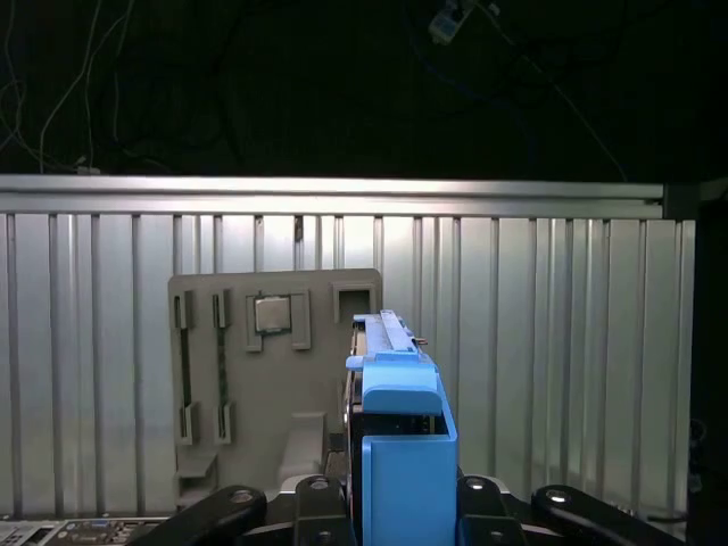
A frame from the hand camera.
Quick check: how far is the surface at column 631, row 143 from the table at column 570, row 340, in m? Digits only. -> 1.148
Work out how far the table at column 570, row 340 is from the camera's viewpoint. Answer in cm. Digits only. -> 47.0
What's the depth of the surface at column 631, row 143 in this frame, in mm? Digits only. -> 1337
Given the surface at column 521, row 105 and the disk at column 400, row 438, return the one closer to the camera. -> disk at column 400, row 438
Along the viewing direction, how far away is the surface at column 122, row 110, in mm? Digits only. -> 1257
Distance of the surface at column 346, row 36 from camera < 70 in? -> yes
